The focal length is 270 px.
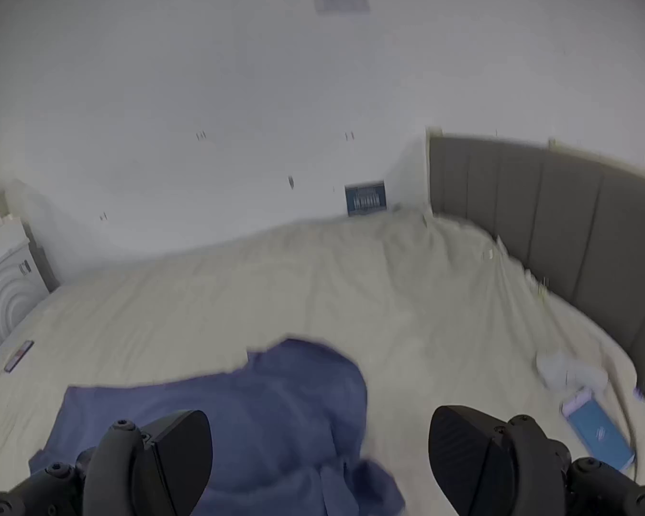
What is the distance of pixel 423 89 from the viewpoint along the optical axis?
3.317 feet

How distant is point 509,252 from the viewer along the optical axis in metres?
0.594

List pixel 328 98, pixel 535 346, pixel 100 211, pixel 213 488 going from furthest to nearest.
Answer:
pixel 100 211
pixel 328 98
pixel 535 346
pixel 213 488

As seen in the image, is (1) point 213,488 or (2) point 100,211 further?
(2) point 100,211

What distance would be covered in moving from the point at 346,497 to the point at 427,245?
2.147 feet

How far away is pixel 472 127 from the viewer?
1.083 metres

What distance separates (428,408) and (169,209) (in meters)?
1.263

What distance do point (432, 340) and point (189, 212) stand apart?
3.717 feet

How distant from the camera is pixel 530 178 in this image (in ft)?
1.578

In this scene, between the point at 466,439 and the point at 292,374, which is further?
the point at 292,374

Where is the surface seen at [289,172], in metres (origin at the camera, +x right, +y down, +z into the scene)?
(-0.140, -0.368, 1.131)

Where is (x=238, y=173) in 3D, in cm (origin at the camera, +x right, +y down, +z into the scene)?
(-35.9, -36.9, 110.9)

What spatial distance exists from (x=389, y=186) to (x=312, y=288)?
2.464ft

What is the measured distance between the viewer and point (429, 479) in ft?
0.766

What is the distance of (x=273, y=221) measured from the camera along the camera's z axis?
1.208m

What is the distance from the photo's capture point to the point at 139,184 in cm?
106.7

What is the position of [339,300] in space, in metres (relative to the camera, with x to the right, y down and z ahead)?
(0.036, 0.092, 0.580)

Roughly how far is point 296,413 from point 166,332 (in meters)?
0.413

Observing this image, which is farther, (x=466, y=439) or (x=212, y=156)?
(x=212, y=156)

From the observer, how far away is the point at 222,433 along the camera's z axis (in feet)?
1.062

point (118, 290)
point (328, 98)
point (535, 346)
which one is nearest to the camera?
point (535, 346)

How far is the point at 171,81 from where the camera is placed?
0.900 meters

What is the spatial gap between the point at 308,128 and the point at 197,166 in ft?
1.644
